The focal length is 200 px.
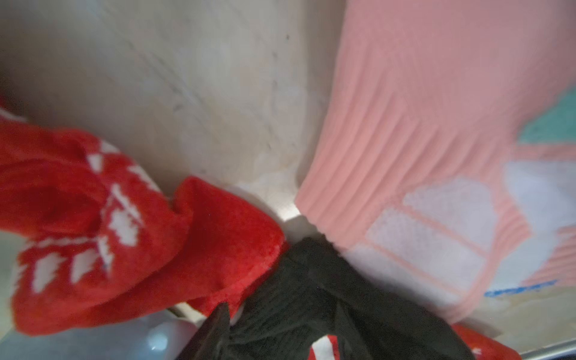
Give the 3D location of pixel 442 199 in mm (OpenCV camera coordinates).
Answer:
(49, 2, 62)

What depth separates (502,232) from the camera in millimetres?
68

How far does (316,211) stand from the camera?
0.079 m

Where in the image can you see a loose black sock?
(311, 280)

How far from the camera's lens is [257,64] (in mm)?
61

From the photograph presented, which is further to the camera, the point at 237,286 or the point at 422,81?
the point at 237,286

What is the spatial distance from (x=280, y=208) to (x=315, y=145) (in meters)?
0.030

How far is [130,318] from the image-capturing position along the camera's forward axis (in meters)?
0.088

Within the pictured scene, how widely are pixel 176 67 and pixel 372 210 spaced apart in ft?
0.247

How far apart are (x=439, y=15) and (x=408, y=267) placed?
6.9 centimetres

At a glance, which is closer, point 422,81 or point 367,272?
point 422,81

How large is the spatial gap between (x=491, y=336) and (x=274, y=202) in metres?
0.174

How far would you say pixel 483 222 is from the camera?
64mm

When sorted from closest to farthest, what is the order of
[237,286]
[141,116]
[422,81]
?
[422,81] < [141,116] < [237,286]

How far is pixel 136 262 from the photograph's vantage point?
0.071 m

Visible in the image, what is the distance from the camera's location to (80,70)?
0.208ft

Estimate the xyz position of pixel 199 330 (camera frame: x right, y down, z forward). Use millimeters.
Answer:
(-30, 46, 71)

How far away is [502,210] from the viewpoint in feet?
0.205
